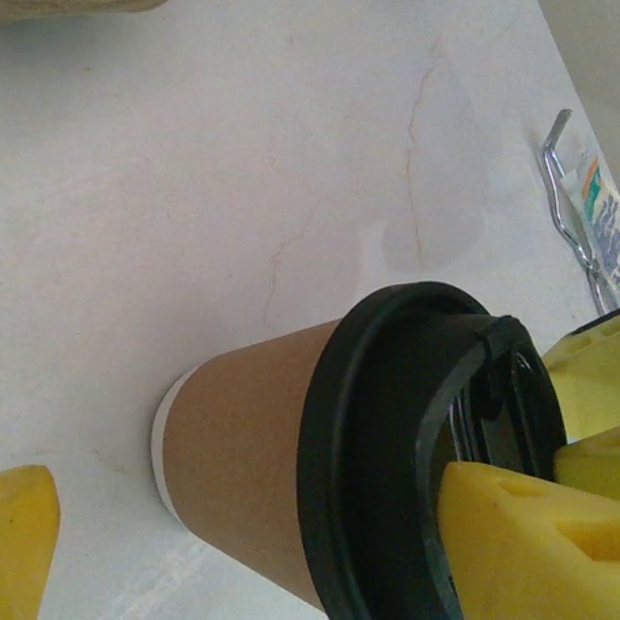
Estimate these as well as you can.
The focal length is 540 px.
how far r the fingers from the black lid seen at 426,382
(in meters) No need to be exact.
0.04
